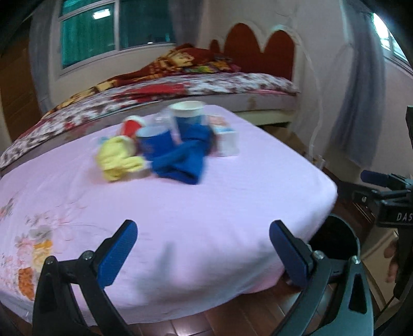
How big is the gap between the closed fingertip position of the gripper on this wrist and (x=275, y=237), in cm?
6.3

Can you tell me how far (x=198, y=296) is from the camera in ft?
0.44

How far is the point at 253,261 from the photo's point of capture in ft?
0.50

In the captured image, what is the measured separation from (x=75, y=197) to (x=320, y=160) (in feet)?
3.68

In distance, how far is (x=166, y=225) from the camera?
0.619 ft

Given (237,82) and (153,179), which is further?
(237,82)

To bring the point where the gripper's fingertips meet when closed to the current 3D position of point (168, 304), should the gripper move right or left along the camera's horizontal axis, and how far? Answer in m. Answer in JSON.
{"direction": "left", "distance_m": 0.035}

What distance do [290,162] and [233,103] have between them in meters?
0.55

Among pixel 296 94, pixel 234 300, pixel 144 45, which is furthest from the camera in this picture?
pixel 144 45

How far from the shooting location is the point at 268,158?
288 millimetres

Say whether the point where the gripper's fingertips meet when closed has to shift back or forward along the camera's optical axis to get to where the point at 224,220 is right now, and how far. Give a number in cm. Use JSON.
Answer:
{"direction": "forward", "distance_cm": 6.2}

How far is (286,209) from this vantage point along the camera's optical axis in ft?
0.64

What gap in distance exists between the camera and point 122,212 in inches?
8.01

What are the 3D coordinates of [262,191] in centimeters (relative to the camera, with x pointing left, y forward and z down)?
(-9.0, 22.5, 2.3)

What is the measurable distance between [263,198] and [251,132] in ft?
0.72

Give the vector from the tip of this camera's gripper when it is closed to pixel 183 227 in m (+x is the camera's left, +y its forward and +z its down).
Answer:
(0.023, 0.056, 0.027)

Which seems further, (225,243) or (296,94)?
(296,94)

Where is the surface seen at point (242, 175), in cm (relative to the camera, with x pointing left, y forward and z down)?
(-6.8, 25.5, -0.2)

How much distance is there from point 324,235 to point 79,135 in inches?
40.89

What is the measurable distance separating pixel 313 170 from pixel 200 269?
0.27 meters

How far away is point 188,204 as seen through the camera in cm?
21.4

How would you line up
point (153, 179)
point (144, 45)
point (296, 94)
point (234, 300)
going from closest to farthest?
point (153, 179) < point (234, 300) < point (296, 94) < point (144, 45)

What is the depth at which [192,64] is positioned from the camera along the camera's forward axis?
46.20 inches

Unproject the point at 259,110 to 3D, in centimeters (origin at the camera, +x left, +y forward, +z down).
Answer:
(-32.6, 80.8, -37.2)

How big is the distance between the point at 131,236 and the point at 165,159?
17.1 cm

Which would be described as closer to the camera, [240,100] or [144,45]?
[240,100]

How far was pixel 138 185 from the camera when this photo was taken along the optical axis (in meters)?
0.25
